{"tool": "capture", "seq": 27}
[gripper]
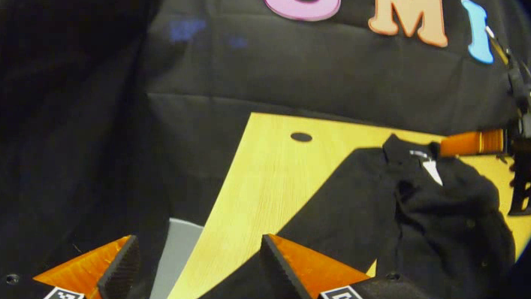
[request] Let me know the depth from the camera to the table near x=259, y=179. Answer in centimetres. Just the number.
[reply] 37.1
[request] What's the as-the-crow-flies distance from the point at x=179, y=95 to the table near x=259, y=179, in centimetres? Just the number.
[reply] 57.0
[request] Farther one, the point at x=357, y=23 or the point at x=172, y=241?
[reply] point at x=172, y=241
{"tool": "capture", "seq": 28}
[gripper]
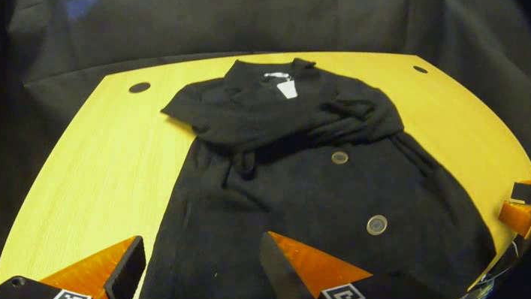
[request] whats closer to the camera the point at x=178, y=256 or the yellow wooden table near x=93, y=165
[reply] point at x=178, y=256
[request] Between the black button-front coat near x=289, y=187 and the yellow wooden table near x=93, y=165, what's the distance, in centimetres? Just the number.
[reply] 26.3
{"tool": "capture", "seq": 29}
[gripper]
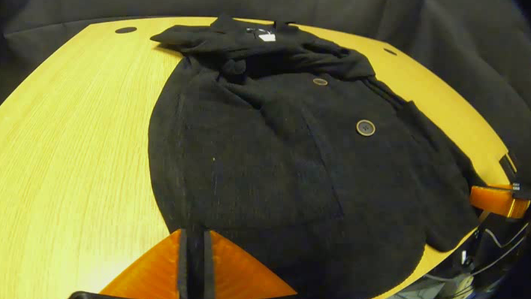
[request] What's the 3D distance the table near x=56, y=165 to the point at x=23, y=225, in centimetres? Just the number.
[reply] 6.8
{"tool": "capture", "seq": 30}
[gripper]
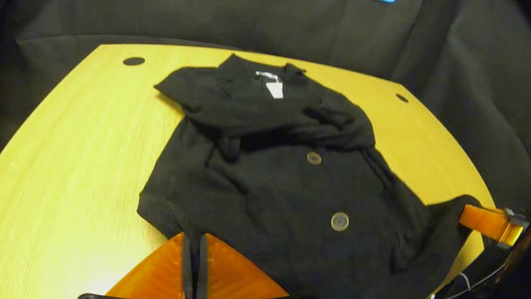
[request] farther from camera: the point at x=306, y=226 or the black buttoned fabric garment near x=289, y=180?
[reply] black buttoned fabric garment near x=289, y=180
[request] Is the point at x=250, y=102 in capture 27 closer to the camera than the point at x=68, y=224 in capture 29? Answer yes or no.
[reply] no
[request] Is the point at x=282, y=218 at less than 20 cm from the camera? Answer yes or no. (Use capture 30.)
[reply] no
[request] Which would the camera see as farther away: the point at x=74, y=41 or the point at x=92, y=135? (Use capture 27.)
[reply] point at x=92, y=135
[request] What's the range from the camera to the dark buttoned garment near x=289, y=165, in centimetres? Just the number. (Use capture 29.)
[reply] 19.0
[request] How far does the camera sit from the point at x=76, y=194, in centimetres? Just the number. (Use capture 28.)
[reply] 22.5
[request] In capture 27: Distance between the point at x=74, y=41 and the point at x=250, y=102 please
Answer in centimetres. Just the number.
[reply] 59.5
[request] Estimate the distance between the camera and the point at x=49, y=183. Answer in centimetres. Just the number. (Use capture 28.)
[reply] 22.9
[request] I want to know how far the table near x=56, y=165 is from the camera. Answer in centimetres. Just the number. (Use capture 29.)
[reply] 13.9
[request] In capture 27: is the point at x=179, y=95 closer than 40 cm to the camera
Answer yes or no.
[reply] no
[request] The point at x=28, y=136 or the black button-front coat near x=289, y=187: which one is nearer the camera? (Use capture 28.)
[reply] black button-front coat near x=289, y=187
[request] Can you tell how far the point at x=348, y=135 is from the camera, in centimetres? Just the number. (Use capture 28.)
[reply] 30.5
